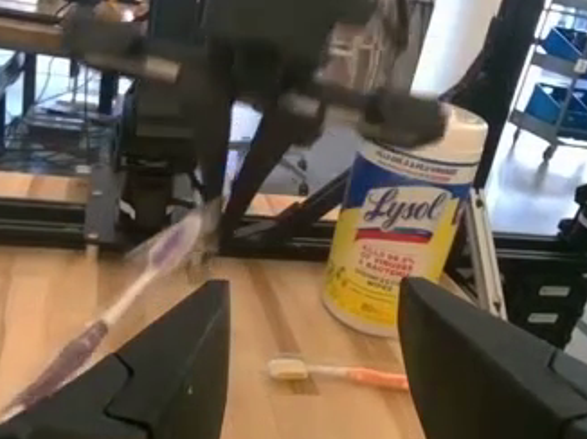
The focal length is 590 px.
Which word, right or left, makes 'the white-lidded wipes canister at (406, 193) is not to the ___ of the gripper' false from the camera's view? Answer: right
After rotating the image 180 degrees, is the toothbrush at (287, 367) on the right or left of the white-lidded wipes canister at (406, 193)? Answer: right
